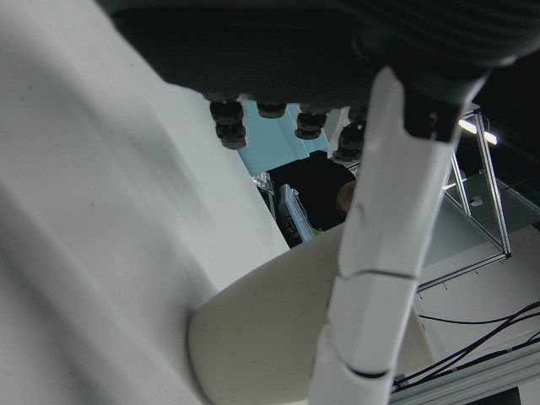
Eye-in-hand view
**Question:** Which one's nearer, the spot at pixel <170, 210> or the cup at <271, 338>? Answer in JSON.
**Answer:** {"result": "cup at <271, 338>"}

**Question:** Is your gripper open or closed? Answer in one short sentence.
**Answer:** Your view doesn't show enough of the hand to be sure, but the fingers in sight look extended rather than curled into a fist.

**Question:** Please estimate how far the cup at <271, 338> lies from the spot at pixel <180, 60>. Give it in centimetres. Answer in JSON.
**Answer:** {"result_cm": 12.3}

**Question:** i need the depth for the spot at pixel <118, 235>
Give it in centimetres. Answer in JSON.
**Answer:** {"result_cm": 17.5}

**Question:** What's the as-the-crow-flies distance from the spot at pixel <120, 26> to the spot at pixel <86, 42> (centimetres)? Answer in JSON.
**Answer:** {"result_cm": 18.0}

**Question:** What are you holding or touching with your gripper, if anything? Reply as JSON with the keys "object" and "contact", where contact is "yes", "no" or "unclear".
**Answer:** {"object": "pale, smooth, rounded cup-like object", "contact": "unclear"}

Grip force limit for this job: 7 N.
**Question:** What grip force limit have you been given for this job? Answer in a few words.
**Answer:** 7 N

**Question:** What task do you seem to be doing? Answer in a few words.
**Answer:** Grasping a pale cup-like object

